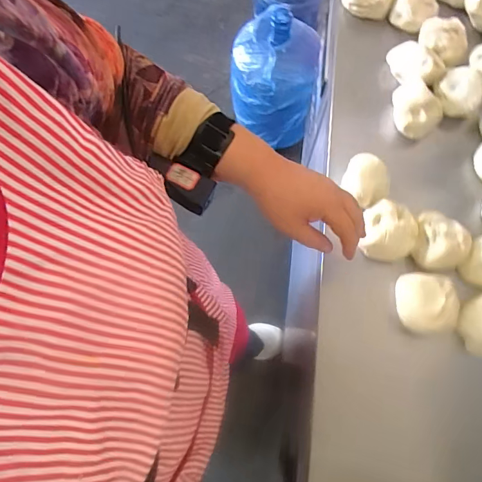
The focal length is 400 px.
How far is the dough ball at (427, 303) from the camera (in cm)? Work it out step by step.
Endpoints: (394, 303), (460, 303)
Real size ≈ 8.0 cm
Apparent size = 460 - 394 = 66 px
Depth = focal length · real size / apparent size = 400 · 8.0 / 66 = 48.5 cm
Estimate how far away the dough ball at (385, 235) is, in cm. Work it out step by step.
Endpoints: (389, 199), (389, 263)
Real size ≈ 8.1 cm
Apparent size = 263 - 199 = 64 px
Depth = focal length · real size / apparent size = 400 · 8.1 / 64 = 50.6 cm
